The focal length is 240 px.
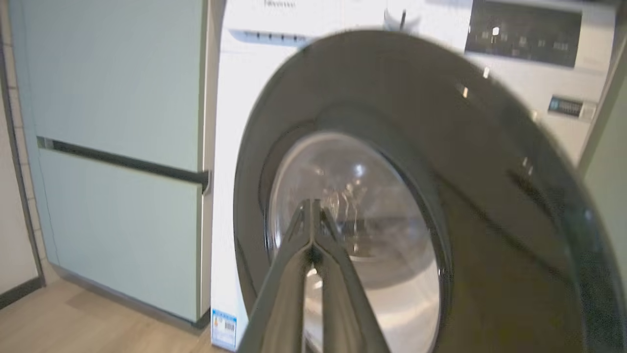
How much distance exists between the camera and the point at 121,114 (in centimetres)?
49.8

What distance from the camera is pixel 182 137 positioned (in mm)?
475

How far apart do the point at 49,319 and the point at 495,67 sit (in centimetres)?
121.9

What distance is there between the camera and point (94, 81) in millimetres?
493

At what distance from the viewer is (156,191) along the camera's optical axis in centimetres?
52.9

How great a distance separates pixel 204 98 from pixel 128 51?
0.615 feet

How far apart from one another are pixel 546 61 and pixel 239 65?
459 millimetres

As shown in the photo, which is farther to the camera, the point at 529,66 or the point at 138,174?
the point at 138,174

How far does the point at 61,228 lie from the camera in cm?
64.5

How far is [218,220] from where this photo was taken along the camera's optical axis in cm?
50.7

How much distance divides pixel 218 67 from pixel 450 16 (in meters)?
0.381

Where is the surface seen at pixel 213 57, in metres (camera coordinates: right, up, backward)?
(-0.176, 0.206, -0.427)

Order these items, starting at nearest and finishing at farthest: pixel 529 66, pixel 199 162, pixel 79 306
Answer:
pixel 529 66, pixel 199 162, pixel 79 306

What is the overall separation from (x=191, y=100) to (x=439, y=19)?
1.414 ft

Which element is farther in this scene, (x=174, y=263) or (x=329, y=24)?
(x=174, y=263)

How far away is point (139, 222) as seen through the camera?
56.5cm

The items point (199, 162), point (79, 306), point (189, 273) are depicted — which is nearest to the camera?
point (199, 162)

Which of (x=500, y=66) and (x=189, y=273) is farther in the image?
(x=189, y=273)

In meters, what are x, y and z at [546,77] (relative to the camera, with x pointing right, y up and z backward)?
(0.325, 0.131, -0.314)

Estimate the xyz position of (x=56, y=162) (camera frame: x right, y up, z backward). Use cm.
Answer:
(-64.9, 2.7, -58.0)

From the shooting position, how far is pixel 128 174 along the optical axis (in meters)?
0.535

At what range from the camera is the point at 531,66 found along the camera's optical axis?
1.035 feet

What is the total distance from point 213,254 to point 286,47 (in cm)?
45.2
